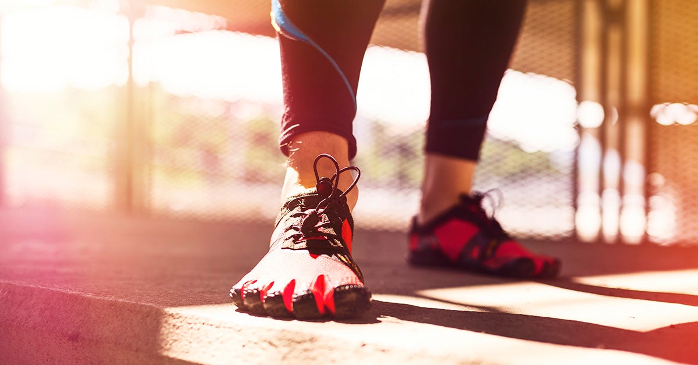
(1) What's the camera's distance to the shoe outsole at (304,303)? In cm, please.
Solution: 63 cm.
